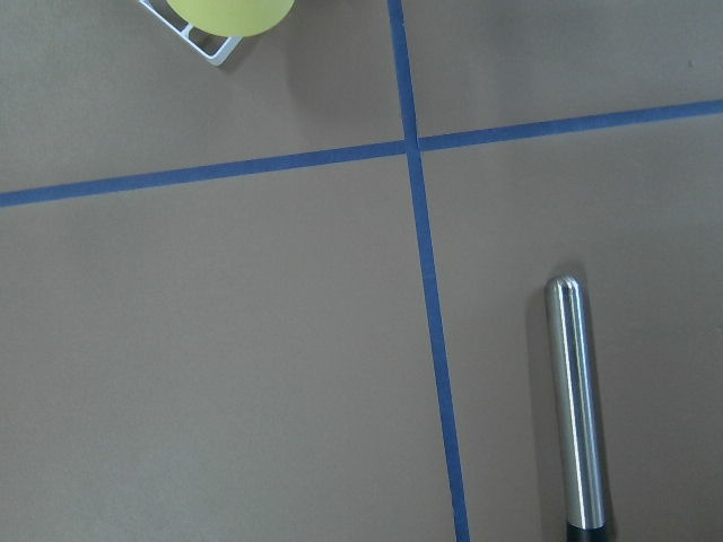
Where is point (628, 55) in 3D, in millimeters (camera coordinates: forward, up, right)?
(371, 155, 189)

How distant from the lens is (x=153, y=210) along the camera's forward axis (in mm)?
370

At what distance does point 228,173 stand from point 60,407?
0.674 feet

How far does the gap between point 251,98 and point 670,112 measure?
29.8 centimetres

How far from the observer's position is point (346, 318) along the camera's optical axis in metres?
0.375

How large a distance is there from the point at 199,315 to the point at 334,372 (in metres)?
0.104

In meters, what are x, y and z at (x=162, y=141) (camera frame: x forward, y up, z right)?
(0.368, 0.093, -0.140)

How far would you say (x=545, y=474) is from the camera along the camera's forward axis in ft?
1.247

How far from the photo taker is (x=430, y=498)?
38.1cm

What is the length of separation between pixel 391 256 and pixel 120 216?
7.60 inches

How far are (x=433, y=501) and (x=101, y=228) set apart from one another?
0.307m

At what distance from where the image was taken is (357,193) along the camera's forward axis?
0.372m

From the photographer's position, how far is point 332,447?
0.379 meters

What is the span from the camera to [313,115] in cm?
36.9

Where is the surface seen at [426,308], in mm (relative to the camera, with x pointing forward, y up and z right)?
(376, -25, 46)

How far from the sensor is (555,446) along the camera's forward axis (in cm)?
37.9

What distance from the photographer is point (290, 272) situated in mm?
373

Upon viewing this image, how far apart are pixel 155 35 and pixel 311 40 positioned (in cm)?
10.8
